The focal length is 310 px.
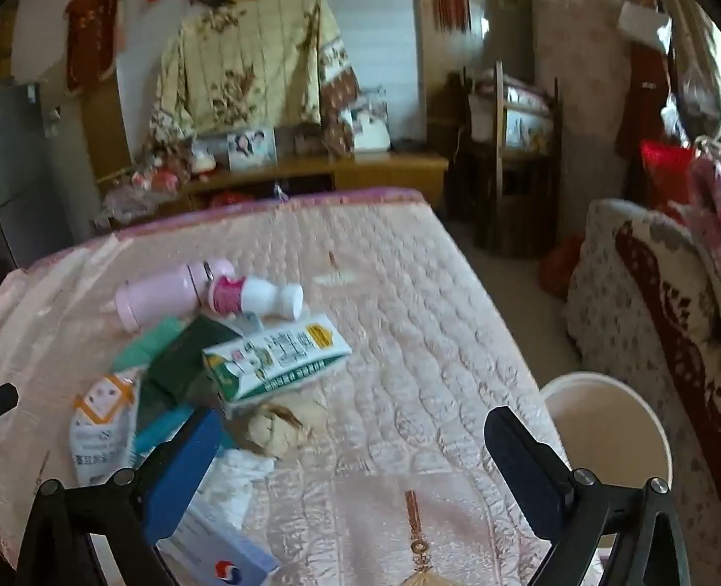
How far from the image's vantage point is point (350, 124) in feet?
4.671

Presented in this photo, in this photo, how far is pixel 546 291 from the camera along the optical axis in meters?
1.153

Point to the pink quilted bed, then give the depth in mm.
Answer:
(396,291), 400 mm

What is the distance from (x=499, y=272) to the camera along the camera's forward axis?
1.279 metres

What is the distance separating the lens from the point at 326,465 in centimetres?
21.0

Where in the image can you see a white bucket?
(610, 433)

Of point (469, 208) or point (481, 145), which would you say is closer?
point (481, 145)

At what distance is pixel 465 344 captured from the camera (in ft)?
1.026

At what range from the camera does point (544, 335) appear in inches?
37.33

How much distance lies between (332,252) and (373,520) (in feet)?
1.296

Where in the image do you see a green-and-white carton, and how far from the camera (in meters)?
[277,364], 0.228 meters

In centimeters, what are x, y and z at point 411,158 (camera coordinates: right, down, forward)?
(24.8, -66.0, 141.9)

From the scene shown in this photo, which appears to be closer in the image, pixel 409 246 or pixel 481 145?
pixel 409 246

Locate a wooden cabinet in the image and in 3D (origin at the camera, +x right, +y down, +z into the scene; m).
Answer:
[346,169], at (-0.062, -0.573, 1.371)

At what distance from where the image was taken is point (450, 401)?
0.257 metres

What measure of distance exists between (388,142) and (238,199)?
836 millimetres

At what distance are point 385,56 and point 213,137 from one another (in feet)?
3.293

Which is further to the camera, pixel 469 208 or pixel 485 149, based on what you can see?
pixel 469 208

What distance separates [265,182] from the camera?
4.819 feet

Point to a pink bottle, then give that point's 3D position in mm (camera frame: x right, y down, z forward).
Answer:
[168, 293], at (-238, -4, 337)

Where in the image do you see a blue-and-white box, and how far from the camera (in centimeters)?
[221,555], 12.0 centimeters

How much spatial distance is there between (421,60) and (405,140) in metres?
0.493

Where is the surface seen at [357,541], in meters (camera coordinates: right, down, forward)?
(0.000, 0.163, 0.160)
